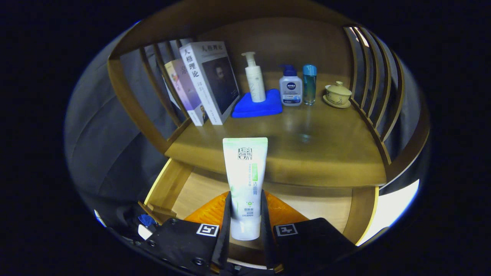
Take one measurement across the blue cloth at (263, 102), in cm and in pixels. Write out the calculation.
Physical size ≈ 13.1 cm
Edges: (234, 108), (280, 100)
Size in the image = √((280 − 234)² + (108 − 100)²) = 47 px
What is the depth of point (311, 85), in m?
0.273
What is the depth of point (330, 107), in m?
0.299
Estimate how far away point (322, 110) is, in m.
0.297
